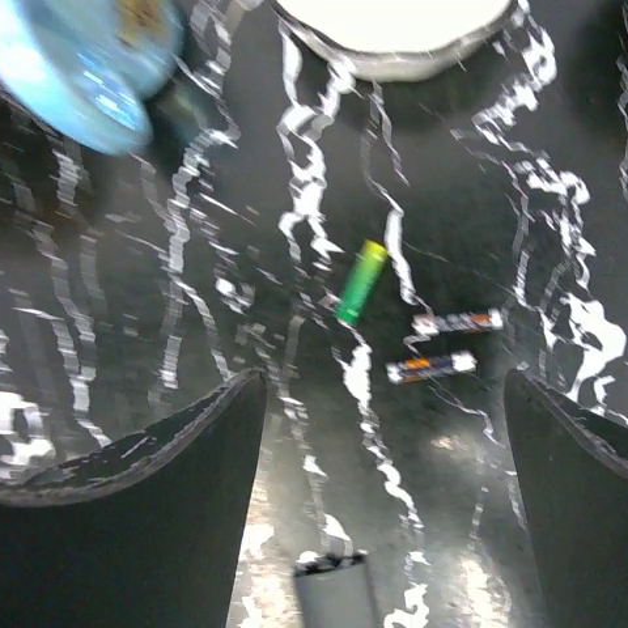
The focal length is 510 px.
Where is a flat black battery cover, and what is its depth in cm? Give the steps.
Location: (332, 594)
Opposite edges: (299, 601), (372, 586)
Apparent span = sqrt((372 - 299)^2 + (601 - 586)^2) = 75 px
True span ≈ 3.8 cm
Distance = focal length * true span / apparent span = 510 * 3.8 / 75 = 25.8 cm
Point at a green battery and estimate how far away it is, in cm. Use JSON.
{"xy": [360, 281], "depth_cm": 26.3}
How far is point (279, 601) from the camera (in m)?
0.265
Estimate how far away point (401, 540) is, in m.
0.264
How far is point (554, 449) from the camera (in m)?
0.106
